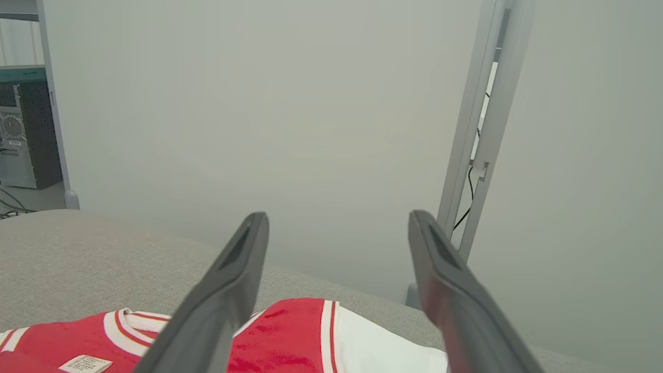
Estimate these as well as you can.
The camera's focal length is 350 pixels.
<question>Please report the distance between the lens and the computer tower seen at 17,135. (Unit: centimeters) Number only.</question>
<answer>142.1</answer>
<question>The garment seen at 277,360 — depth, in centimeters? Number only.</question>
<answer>28.9</answer>
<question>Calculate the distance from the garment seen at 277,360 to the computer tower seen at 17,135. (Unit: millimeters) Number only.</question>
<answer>1731</answer>
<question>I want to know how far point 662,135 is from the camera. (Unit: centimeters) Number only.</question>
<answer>48.7</answer>
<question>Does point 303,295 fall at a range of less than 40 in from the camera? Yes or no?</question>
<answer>Yes</answer>
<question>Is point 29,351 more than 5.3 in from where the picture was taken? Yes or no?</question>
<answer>Yes</answer>
